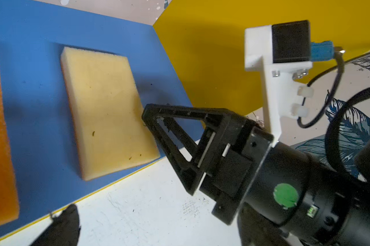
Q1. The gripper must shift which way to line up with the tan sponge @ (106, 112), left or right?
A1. Left

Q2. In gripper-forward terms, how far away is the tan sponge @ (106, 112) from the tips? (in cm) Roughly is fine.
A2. 10 cm

